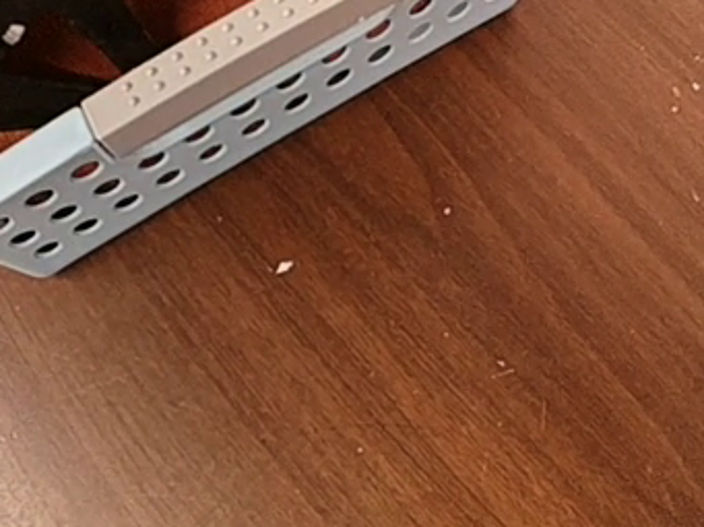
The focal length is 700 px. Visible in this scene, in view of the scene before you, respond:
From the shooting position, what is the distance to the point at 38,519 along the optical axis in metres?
0.203

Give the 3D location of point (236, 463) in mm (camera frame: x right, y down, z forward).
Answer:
(-34, 61, 204)

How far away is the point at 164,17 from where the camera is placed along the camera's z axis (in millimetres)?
177

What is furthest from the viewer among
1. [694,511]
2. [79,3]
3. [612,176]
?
[612,176]

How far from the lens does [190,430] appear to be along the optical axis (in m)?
0.207

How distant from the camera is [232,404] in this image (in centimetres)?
20.8

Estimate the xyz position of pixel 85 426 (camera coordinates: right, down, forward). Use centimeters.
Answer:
(-8.5, 5.3, 21.0)

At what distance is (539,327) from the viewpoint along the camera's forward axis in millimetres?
206

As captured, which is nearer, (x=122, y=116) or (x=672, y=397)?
(x=122, y=116)

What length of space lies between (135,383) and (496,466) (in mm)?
114

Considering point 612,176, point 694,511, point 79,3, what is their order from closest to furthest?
point 79,3
point 694,511
point 612,176

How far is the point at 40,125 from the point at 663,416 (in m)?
0.196

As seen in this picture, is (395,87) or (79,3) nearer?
(79,3)

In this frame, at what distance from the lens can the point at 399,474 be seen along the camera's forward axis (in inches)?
7.86

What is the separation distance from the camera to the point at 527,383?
20.3 cm

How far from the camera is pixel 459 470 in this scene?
199mm

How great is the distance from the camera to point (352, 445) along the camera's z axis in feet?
0.664

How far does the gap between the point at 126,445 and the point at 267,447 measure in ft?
0.148

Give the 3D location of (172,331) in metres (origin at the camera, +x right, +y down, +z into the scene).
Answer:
(-0.056, 0.022, 0.214)

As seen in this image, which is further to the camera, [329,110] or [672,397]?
[329,110]

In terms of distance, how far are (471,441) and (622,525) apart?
54 mm

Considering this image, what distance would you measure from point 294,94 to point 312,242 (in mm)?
47
